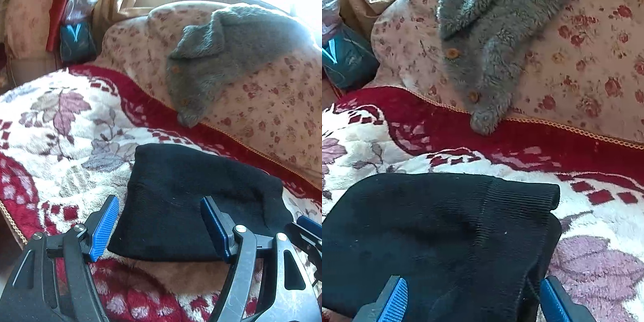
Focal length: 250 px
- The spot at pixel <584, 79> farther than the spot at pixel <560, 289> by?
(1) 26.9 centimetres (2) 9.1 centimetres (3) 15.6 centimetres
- (1) 26.9 centimetres
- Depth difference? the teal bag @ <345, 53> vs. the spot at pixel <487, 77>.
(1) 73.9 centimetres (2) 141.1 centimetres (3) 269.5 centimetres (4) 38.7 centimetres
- (4) 38.7 centimetres
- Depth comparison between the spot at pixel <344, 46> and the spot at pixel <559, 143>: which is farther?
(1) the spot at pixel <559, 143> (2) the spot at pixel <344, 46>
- (2) the spot at pixel <344, 46>
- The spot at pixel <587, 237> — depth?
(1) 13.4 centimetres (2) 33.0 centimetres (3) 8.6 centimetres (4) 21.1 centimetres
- (4) 21.1 centimetres
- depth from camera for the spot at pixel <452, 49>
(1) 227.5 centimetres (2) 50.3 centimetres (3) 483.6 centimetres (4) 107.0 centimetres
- (2) 50.3 centimetres
